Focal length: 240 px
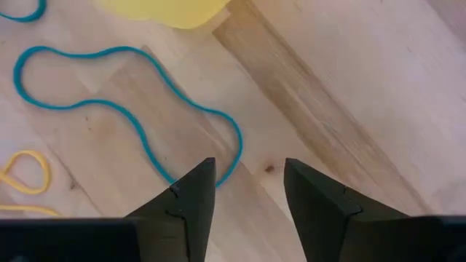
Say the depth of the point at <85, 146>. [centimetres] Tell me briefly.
That's 13.9 cm.
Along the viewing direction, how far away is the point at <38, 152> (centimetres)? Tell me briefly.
14.4 cm from the camera.
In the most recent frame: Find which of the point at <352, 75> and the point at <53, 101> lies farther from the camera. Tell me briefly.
The more distant is the point at <53, 101>.
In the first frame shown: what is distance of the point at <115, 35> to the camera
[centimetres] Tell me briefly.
Looks like 12.7 cm.
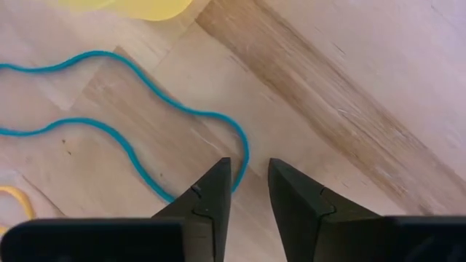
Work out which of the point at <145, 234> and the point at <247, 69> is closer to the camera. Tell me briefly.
The closer one is the point at <145, 234>.
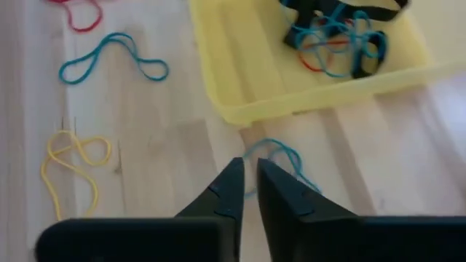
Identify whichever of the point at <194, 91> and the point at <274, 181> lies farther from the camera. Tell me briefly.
The farther one is the point at <194, 91>.
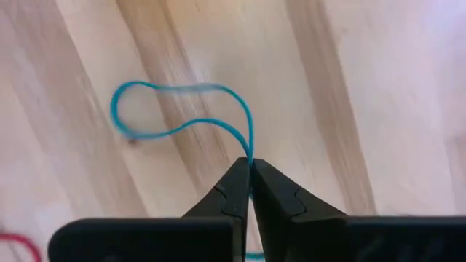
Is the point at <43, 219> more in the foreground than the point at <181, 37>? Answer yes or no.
No
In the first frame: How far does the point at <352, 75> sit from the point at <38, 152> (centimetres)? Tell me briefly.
I get 18.4 cm.
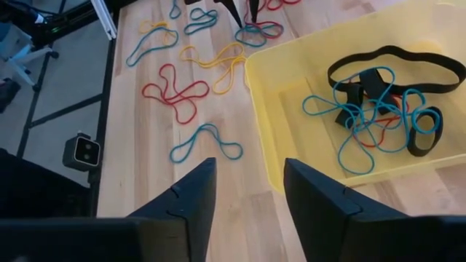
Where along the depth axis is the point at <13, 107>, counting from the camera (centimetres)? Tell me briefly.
It's roughly 215.1 cm from the lens.
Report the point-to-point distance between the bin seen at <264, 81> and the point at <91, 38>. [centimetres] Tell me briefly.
That's roughly 244.9 cm.
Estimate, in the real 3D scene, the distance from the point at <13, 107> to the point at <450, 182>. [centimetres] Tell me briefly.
I'd say 295.4 cm.
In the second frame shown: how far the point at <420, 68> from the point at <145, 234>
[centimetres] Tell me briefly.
Around 10.6 cm.
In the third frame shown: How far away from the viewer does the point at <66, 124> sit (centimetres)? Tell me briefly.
Depth: 23.6 cm.
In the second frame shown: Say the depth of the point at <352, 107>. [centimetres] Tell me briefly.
Roughly 9.3 cm.
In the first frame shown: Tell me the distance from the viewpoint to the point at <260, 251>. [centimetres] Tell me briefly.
About 13.0 cm.
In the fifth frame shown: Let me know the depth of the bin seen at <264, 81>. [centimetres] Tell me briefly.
Roughly 34.5 cm.
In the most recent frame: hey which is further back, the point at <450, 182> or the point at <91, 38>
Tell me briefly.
The point at <91, 38>, by depth.
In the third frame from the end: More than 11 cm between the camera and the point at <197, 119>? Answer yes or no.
Yes
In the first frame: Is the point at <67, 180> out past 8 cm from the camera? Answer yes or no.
Yes
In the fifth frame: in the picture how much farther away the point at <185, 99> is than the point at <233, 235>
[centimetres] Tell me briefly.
Close to 11.7 cm.
